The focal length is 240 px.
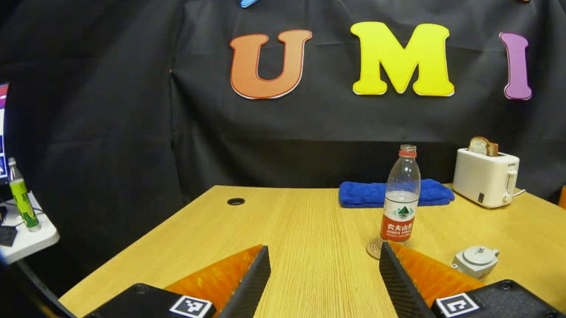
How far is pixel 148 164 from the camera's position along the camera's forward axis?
0.720m

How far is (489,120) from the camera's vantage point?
53.2 cm

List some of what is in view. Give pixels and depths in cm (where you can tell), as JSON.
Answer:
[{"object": "blue towel", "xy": [367, 194], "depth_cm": 60.9}, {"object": "round coaster", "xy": [375, 248]}, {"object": "white toaster", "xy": [485, 176], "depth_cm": 43.9}, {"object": "green bottle", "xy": [23, 205]}, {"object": "lidded teapot", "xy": [475, 261], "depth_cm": 19.0}, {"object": "clear bottle", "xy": [400, 199]}]

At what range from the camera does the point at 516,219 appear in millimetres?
336

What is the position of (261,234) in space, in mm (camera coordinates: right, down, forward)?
(-50, 178, 462)

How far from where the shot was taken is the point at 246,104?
29.76 inches

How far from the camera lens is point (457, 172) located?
57.1cm

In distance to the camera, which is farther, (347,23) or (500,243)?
(347,23)

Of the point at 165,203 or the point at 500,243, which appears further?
the point at 165,203

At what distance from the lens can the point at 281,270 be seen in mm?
338

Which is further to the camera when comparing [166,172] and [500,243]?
[166,172]

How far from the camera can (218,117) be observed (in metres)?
0.777

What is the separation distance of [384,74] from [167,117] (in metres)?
0.767

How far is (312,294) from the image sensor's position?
0.908 ft

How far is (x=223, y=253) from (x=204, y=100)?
0.592 metres

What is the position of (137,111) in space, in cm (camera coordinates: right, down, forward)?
(-50.2, -17.1, 66.3)

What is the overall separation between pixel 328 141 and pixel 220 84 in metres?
0.435

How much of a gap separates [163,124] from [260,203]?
0.480 meters
